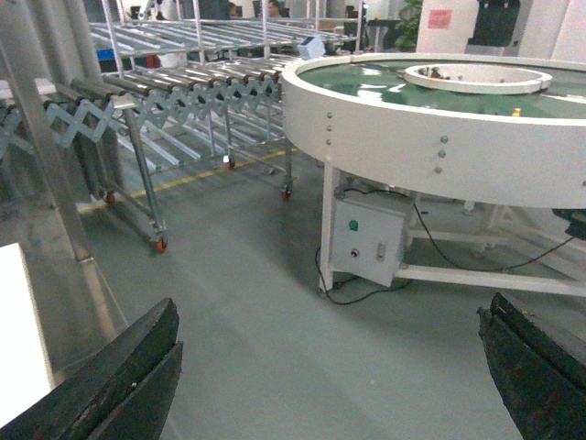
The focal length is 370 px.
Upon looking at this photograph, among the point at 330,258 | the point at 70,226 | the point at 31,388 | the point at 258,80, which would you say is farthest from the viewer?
the point at 258,80

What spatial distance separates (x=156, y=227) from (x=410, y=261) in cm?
125.9

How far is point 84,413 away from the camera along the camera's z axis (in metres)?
0.064

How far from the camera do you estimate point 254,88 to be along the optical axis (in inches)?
76.81

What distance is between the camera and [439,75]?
6.185 feet

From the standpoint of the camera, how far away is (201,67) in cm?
210.8

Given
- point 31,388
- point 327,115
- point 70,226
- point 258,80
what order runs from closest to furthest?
point 31,388
point 70,226
point 327,115
point 258,80

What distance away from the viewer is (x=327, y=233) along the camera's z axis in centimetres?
144.1

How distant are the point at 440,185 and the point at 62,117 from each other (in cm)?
137.1

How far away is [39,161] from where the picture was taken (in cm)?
85.4

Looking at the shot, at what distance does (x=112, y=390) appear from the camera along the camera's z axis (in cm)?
6.9

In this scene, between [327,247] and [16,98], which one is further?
[327,247]

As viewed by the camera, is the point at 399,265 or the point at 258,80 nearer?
the point at 399,265

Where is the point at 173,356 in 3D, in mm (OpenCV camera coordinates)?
(-31, 31, 90)

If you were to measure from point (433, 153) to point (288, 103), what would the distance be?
0.636 meters

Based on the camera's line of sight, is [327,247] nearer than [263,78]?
Yes

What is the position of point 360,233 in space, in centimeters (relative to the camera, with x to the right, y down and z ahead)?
(21.8, 1.2, 136.9)

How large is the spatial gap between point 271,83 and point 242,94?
7.67 inches

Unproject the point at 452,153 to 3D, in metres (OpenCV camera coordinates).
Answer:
(0.422, -0.214, 1.028)

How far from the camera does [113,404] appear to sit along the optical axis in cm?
7.0

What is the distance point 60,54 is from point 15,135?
72.8cm

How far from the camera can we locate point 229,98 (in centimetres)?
185.7

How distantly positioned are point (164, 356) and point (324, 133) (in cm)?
123.6
